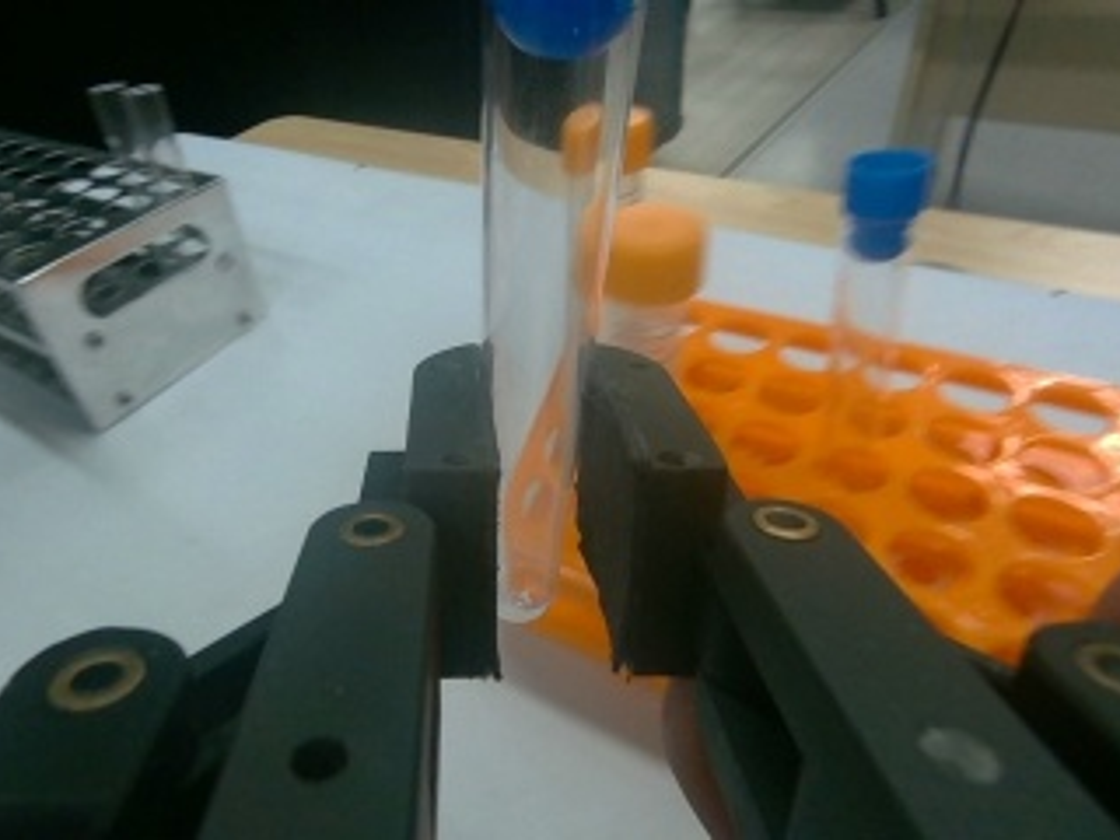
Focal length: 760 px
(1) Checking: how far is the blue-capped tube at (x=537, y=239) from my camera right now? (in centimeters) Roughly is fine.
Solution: ~7 centimeters
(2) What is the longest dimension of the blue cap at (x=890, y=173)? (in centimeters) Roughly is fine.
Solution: ~2 centimeters
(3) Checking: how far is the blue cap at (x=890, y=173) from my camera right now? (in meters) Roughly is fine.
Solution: ~0.15 meters
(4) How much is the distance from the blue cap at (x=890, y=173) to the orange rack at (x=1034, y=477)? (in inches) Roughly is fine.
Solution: ~4 inches
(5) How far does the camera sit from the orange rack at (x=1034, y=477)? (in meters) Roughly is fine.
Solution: ~0.19 meters
